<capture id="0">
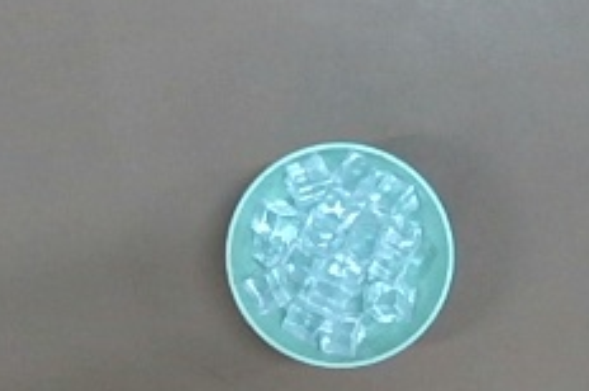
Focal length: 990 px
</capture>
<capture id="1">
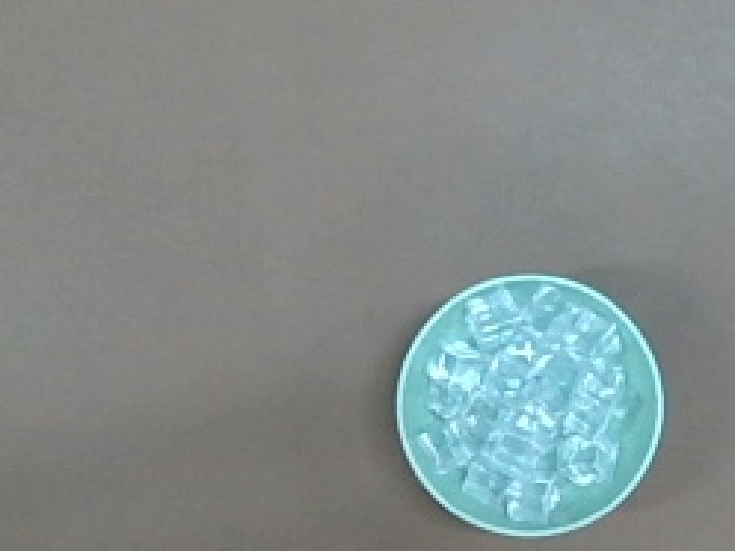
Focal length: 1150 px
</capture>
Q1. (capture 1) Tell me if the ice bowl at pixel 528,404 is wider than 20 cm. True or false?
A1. False

